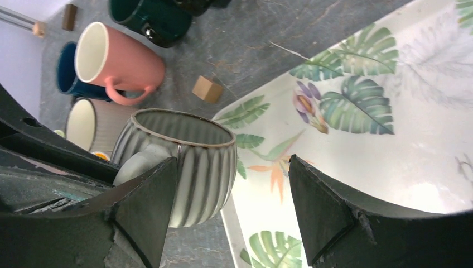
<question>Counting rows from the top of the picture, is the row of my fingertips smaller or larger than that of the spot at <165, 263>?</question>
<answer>The row number is smaller for the fingertips.</answer>
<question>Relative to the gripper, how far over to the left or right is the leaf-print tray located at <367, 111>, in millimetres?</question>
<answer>The sideways correction needed to align the end effector with the leaf-print tray located at <367, 111> is 123 mm to the right.</answer>
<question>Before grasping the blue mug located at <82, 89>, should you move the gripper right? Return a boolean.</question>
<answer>false</answer>
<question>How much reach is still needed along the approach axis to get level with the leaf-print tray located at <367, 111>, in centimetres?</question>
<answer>Counting only the direction the gripper points, the leaf-print tray located at <367, 111> is ahead of the jaw tips by 7.4 cm.</answer>
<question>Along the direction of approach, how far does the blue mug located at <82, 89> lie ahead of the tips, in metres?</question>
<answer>Looking down the gripper's axis, the fingertips are behind the blue mug located at <82, 89> by 0.222 m.</answer>
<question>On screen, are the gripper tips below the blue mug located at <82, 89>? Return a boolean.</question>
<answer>True.</answer>
